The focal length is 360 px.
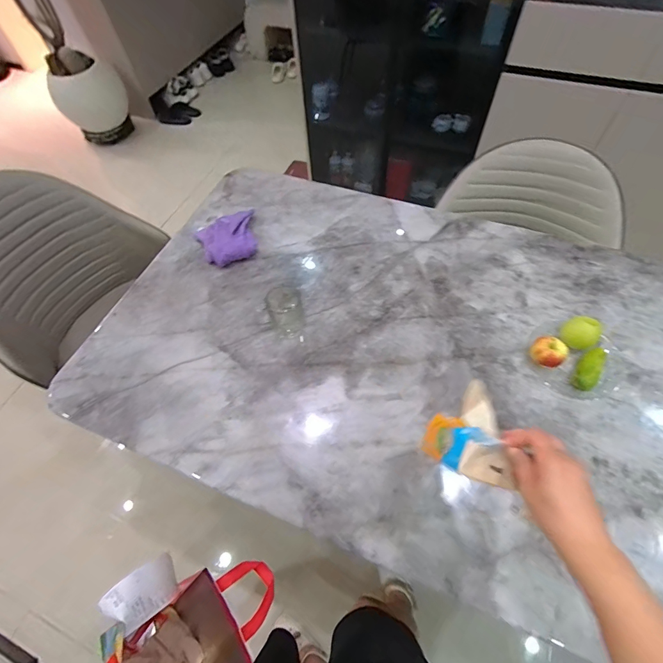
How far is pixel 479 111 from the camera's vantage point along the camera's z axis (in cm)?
182.5

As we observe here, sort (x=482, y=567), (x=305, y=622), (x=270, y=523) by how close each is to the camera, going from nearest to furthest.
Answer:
(x=482, y=567) → (x=305, y=622) → (x=270, y=523)

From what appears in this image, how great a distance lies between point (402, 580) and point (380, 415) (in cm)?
76.4

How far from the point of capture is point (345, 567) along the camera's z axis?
4.212 feet

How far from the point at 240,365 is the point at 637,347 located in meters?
0.902

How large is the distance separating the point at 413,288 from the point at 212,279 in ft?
1.758

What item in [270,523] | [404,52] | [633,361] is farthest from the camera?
[404,52]

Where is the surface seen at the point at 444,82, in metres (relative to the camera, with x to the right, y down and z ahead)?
(0.554, -1.221, 1.755)

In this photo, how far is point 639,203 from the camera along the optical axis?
5.042 ft

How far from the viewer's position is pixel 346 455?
71.9 cm

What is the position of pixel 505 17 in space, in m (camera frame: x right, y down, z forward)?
(0.645, -1.164, 1.328)

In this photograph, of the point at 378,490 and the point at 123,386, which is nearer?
the point at 378,490

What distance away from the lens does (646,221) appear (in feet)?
5.127

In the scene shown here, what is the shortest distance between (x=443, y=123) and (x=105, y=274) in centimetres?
160.1

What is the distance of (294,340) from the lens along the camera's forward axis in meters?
0.860

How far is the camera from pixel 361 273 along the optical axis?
96.7 centimetres

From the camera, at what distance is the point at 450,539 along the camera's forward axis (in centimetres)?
62.0

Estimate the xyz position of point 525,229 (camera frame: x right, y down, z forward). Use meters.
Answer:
(0.556, -0.292, 1.024)

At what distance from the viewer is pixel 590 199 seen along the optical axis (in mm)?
975

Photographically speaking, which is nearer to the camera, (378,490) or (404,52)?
(378,490)

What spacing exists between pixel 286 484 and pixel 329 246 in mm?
633

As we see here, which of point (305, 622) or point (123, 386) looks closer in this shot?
point (123, 386)

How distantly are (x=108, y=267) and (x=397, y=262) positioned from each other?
996 mm
